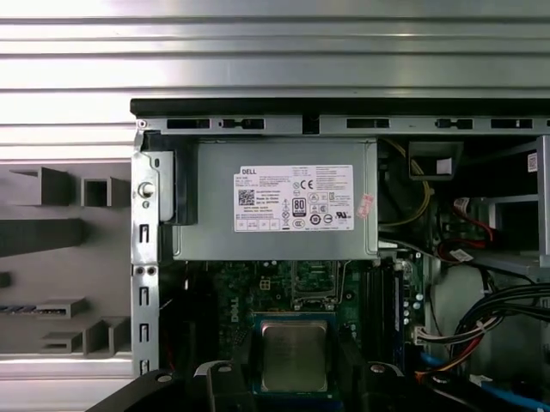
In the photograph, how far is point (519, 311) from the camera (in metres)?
0.284

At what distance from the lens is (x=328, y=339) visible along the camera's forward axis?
0.492 ft

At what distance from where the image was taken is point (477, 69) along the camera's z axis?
386 mm

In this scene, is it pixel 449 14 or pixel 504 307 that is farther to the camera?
pixel 449 14

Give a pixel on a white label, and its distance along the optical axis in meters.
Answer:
(275,210), 0.221 meters

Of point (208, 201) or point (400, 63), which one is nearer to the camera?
point (208, 201)

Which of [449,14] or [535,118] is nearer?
[535,118]

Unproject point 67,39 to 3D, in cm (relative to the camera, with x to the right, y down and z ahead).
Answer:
(-23.6, -19.5, 38.1)

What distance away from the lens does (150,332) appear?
0.204 metres

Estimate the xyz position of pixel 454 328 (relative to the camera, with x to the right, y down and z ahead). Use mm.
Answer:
(200, 132, 376)

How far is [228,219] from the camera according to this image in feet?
0.724

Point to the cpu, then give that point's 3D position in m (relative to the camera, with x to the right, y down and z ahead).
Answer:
[294,355], at (0.008, 0.065, 0.151)

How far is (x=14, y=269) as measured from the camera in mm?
369

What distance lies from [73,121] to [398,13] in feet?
1.277

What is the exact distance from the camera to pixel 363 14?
1.261ft

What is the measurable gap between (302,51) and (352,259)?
0.269 metres

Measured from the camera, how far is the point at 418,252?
0.361m

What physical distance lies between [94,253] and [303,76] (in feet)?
1.002

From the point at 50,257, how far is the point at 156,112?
26.5 cm
